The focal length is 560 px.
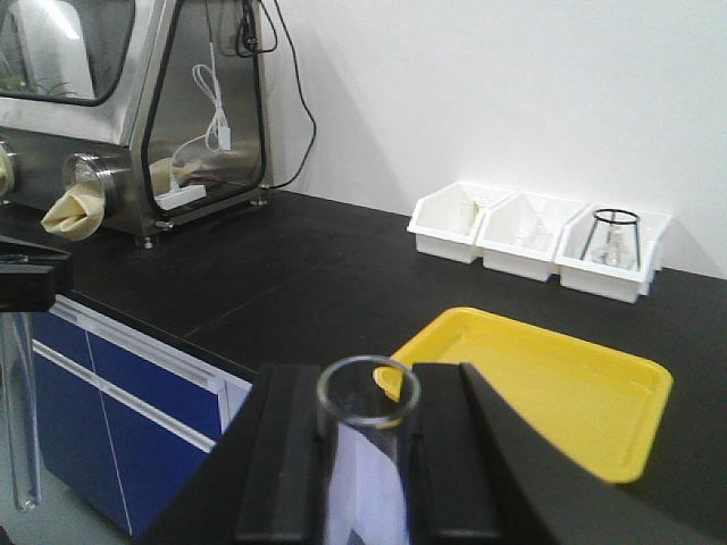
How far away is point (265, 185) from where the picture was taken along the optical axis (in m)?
1.568

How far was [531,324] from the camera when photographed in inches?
37.34

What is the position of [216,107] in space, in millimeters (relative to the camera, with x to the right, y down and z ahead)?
(-372, -370, 1415)

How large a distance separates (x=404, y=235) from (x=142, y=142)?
0.619 meters

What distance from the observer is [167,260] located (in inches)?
47.96

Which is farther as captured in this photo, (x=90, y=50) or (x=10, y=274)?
(x=90, y=50)

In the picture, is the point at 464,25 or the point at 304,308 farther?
the point at 464,25

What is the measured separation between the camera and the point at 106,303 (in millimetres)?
1035

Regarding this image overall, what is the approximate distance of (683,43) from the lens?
1.035m

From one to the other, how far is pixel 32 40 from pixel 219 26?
0.500m

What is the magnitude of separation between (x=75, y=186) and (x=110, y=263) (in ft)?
0.658

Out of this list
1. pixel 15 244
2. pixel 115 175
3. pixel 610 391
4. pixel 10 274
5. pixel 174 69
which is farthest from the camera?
pixel 174 69

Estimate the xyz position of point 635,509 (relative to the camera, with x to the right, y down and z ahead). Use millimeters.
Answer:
(33, 31, 70)

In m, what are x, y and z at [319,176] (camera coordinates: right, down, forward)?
(-0.130, -0.225, 1.620)

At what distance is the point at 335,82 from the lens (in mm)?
1486

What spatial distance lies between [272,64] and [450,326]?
39.80 inches

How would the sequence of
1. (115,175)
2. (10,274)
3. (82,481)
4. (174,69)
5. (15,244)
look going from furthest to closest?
(82,481) > (174,69) > (115,175) > (15,244) > (10,274)

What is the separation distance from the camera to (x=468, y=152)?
1.338 m

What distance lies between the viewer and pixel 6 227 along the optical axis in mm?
1373

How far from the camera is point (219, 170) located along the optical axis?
4.839 ft

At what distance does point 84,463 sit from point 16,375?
130.0cm

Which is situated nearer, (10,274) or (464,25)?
(10,274)

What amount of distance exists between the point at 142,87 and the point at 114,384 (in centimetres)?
61.7
